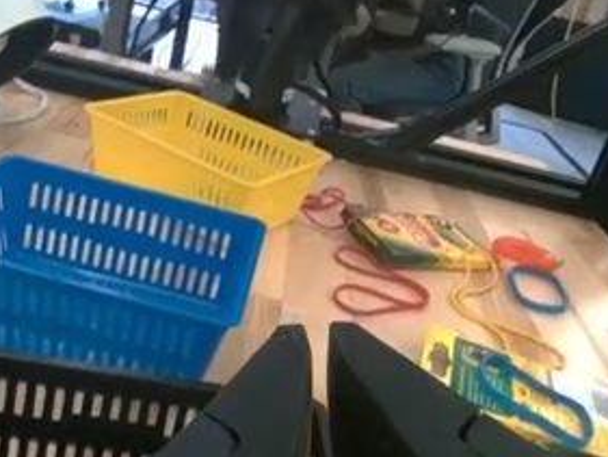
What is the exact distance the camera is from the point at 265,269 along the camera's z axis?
0.467 m

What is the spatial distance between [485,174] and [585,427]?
1.266 feet

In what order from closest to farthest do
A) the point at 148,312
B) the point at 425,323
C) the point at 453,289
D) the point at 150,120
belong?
the point at 148,312, the point at 425,323, the point at 453,289, the point at 150,120

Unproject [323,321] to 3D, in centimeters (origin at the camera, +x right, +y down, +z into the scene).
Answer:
(1.1, 5.6, 42.6)

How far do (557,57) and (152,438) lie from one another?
1.825 feet

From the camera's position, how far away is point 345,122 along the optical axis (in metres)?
0.763

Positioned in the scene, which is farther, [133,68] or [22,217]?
[133,68]

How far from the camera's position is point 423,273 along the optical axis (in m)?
0.521

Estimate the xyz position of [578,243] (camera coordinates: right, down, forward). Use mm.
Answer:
(253, 14, 663)

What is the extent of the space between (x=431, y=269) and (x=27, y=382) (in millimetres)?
344

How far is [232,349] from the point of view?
14.84 inches

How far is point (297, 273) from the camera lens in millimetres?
471

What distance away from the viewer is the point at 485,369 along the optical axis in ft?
1.314

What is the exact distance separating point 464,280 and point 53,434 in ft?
1.142

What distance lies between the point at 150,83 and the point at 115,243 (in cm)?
37.6

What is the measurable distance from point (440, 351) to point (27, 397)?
0.241 metres

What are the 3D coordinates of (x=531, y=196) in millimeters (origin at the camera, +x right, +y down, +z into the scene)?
(230, -33, 728)

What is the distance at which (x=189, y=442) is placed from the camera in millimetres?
67

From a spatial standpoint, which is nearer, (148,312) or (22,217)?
(148,312)

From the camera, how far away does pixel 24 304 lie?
0.300 meters

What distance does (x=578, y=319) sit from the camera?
520 mm

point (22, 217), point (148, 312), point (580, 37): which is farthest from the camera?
point (580, 37)

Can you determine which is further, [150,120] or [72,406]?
[150,120]
